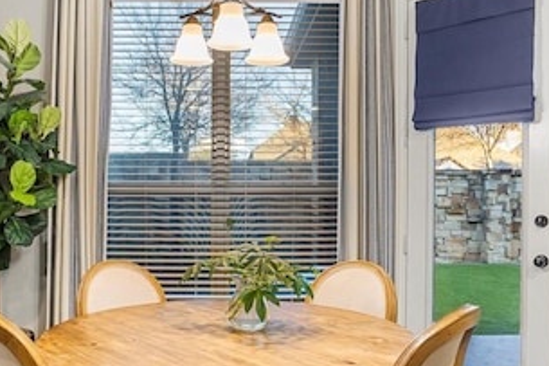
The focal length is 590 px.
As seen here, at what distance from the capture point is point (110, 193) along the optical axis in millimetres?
3636

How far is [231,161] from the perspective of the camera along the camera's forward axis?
3706mm

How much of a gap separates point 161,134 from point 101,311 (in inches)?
58.6

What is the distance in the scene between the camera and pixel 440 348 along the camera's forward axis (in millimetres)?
1365

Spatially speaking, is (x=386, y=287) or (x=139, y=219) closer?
(x=386, y=287)

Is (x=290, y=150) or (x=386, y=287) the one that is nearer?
(x=386, y=287)

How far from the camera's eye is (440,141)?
3.54m

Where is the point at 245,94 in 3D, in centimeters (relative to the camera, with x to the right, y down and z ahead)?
(-19, -54, 374)

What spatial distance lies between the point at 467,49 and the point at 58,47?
233 centimetres

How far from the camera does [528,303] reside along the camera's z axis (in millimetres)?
3174

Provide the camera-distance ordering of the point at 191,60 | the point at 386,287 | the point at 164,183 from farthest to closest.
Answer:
1. the point at 164,183
2. the point at 386,287
3. the point at 191,60

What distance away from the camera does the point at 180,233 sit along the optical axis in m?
3.67

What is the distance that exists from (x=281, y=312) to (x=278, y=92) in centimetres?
177

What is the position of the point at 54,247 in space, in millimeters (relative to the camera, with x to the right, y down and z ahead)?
(-1294, 382, 3391)

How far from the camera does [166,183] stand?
3669 millimetres

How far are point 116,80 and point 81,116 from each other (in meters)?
0.34

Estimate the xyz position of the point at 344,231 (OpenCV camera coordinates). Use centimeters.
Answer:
(41, 30, 358)

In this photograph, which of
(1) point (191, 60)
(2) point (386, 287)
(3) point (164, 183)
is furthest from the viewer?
(3) point (164, 183)

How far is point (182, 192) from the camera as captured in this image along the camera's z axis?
367 cm

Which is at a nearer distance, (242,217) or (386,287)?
(386,287)

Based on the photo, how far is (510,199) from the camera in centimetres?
330

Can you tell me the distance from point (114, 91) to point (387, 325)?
231 cm

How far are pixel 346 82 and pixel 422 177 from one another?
716 mm
